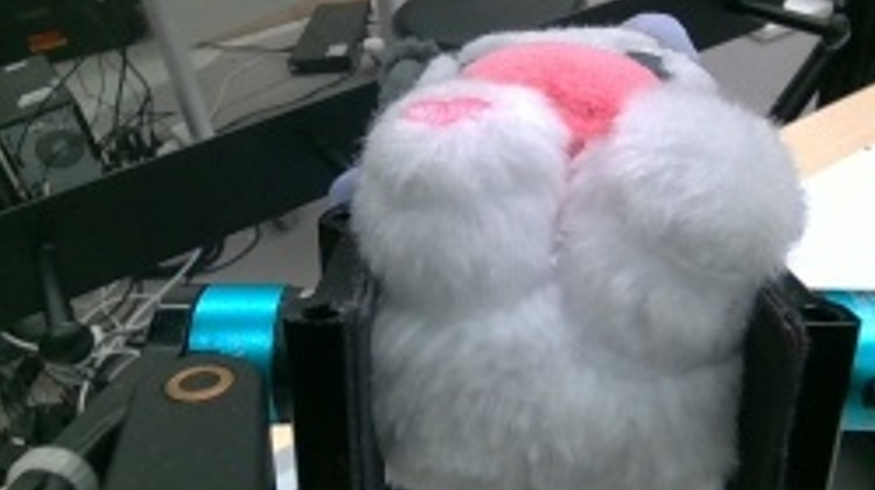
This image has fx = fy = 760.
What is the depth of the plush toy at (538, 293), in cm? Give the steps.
True size ≈ 4.3 cm
Edge pixels: (374, 323), (787, 249)
Size in pixels = √((787 − 374)² + (323 − 249)²) = 420 px
Depth = focal length × true size / size in pixels = 760 × 4.3 / 420 = 7.8 cm
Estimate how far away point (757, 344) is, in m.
0.077
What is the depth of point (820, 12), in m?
2.032
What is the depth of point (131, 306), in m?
1.418
